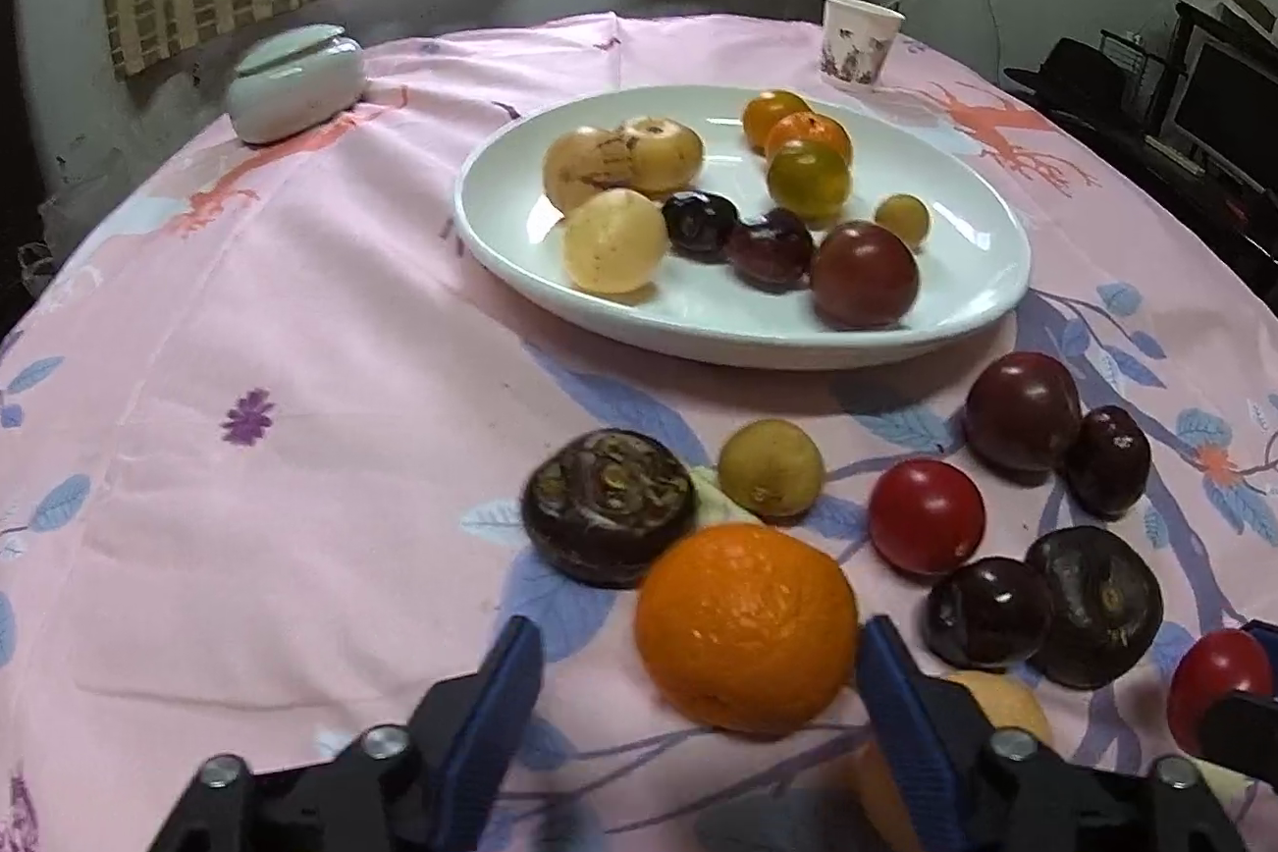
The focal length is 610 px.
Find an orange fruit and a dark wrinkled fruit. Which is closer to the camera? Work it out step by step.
Orange fruit: at (748, 618), depth ≈ 10.8 cm
Dark wrinkled fruit: at (612, 499), depth ≈ 14.4 cm
Depths: 10.8 < 14.4
Closer: orange fruit
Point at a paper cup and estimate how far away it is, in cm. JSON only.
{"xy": [857, 29], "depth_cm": 39.8}
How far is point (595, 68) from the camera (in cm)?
44.3
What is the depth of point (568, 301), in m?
0.17
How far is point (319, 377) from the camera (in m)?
0.19
